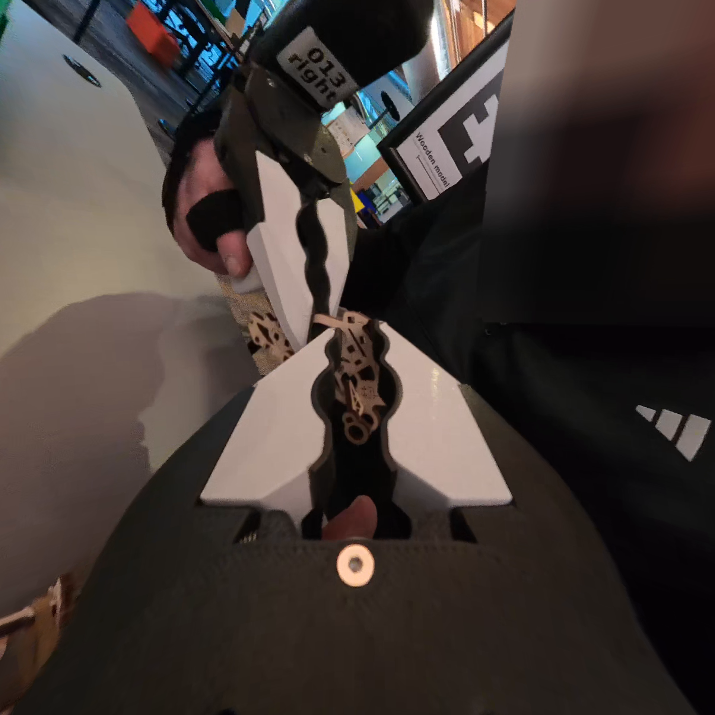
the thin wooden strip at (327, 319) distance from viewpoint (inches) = 6.0
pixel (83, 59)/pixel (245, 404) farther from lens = pixel (83, 59)
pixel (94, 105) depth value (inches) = 12.8
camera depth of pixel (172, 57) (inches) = 135.4
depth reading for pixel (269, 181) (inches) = 5.9
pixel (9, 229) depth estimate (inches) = 6.8
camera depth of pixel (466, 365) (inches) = 9.7
